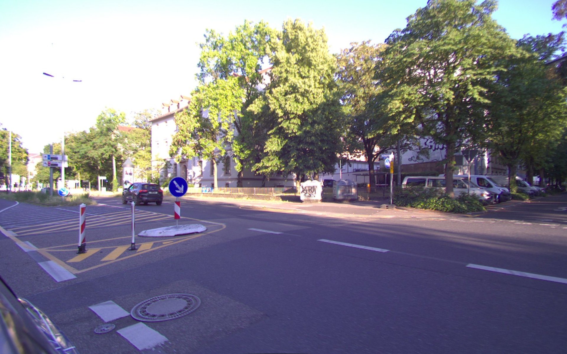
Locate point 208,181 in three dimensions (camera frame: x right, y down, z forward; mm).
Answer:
(-10553, 807, 44074)

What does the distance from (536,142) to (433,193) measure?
22.7 m

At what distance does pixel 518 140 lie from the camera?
27219 mm

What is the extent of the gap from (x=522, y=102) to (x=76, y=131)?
85.0m

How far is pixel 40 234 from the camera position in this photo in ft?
32.2

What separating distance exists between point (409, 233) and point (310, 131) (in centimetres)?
1489

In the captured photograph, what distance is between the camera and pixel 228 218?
14375mm

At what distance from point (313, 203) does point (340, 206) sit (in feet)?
6.38

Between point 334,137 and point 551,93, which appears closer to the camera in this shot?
point 551,93

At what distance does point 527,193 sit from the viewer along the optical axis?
101ft

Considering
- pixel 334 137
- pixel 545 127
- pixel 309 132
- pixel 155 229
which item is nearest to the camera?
pixel 155 229

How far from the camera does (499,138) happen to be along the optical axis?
86.7ft

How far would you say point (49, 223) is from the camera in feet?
42.6

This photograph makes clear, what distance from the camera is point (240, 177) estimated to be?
3349cm

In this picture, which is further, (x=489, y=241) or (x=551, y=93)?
(x=551, y=93)

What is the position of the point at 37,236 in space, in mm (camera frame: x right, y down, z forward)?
(-7846, 1898, 9574)

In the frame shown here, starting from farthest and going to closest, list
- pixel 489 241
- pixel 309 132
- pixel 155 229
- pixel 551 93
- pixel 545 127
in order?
pixel 545 127
pixel 309 132
pixel 551 93
pixel 155 229
pixel 489 241

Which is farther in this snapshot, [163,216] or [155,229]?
[163,216]

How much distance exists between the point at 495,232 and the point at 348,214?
7.79 metres

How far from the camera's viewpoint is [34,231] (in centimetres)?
1065

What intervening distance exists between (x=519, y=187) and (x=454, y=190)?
710 inches

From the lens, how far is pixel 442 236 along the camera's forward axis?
8.73 meters

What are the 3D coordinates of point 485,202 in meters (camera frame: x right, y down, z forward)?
(11.65, 1.47, 16.62)
